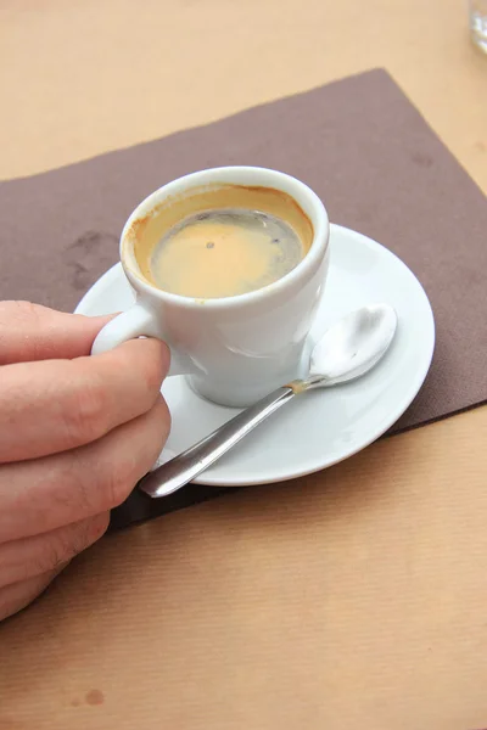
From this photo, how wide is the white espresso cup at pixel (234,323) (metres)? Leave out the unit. 0.064
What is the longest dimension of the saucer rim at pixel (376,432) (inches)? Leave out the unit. 4.6
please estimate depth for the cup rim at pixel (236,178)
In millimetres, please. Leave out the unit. 371
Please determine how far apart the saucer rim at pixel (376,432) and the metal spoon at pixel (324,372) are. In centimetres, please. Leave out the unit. 3.3
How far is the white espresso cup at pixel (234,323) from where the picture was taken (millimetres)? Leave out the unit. 329
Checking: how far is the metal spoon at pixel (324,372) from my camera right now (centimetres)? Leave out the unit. 36.1
